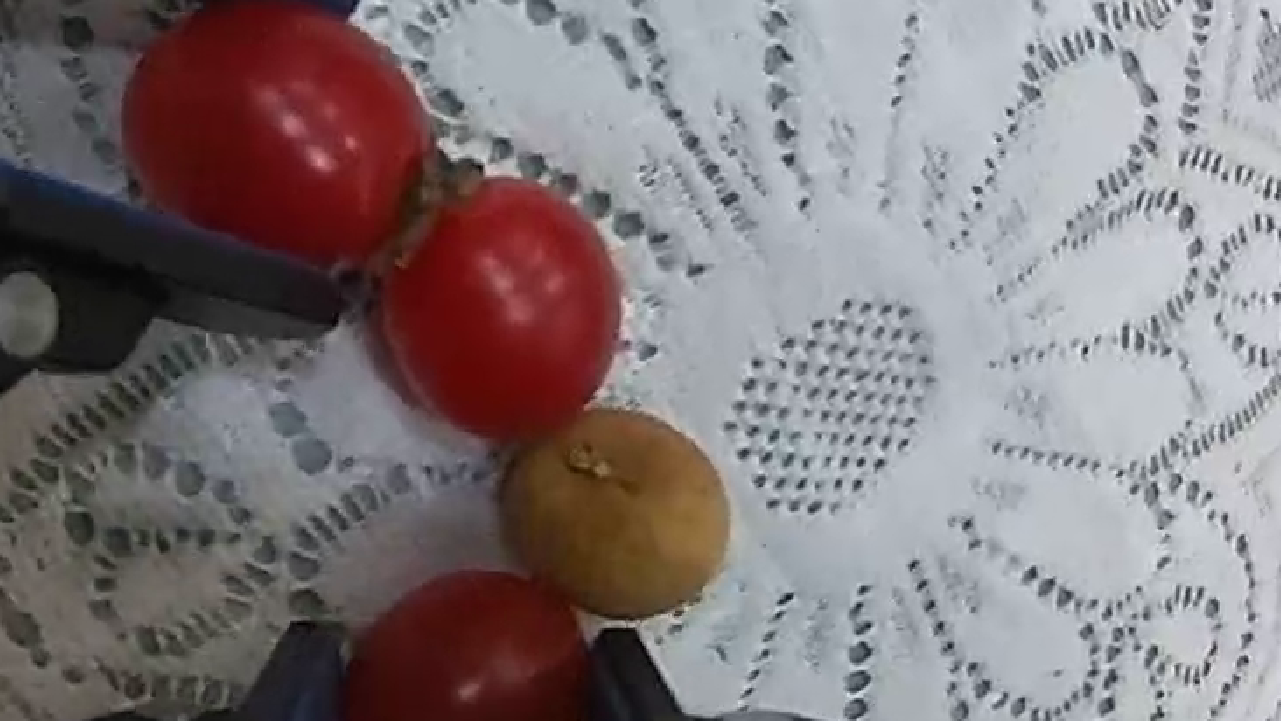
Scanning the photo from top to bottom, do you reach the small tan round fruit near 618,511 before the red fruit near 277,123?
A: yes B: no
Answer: B
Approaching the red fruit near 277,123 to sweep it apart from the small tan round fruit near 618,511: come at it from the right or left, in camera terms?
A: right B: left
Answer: A
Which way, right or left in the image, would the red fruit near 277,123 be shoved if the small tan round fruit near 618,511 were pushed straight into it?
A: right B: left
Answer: B
